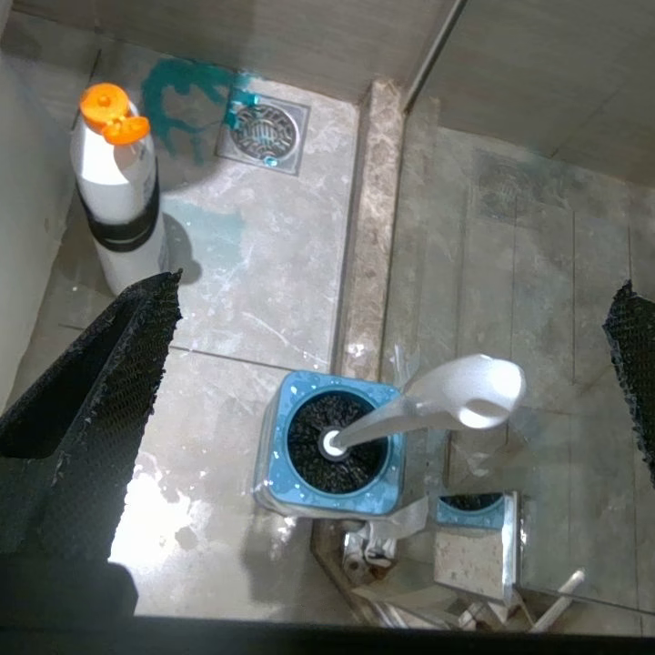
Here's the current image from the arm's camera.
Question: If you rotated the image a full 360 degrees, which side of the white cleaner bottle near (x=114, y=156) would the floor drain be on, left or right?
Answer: Right.

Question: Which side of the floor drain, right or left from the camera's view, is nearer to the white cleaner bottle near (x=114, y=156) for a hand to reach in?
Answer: Left.

